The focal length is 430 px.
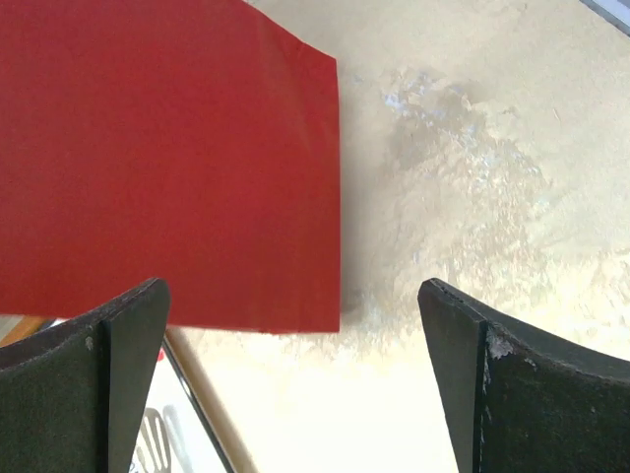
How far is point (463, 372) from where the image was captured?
0.113m

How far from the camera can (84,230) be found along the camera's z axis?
204 mm

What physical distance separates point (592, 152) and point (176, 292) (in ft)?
0.979

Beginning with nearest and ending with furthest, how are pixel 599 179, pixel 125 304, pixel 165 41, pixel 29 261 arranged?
pixel 125 304 < pixel 29 261 < pixel 165 41 < pixel 599 179

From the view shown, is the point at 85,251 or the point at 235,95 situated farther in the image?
the point at 235,95

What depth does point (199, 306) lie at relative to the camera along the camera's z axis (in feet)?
0.792

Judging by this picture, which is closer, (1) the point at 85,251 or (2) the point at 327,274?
(1) the point at 85,251

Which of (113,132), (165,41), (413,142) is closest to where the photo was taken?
(113,132)

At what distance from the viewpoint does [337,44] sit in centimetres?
42.0

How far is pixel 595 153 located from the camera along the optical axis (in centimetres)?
30.7

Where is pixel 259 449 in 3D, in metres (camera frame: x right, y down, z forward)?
(-0.046, 0.176, 0.346)

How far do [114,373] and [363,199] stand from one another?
28.7 cm

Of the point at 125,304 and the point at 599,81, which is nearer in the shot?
the point at 125,304

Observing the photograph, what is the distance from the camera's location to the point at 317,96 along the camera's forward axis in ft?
1.147

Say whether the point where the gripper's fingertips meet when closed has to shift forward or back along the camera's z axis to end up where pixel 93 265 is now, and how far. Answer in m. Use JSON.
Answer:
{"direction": "forward", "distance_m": 0.054}

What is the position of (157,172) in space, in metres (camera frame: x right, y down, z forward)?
(-0.089, -0.036, 0.235)

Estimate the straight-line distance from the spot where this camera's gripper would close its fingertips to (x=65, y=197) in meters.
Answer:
0.130

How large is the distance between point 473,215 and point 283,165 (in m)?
0.149

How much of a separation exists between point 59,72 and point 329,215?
0.196 meters

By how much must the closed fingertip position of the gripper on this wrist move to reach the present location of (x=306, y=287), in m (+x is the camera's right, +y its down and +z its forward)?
(0.001, 0.018, 0.152)

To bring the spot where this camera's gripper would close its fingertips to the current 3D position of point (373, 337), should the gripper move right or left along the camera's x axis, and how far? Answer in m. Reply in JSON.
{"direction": "right", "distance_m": 0.053}

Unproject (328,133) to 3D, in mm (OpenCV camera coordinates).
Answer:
(10, -84, 349)

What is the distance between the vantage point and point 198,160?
0.255m

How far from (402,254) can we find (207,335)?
0.638 feet

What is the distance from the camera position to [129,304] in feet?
0.373

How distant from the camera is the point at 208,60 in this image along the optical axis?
271 mm

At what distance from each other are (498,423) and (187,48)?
10.20 inches
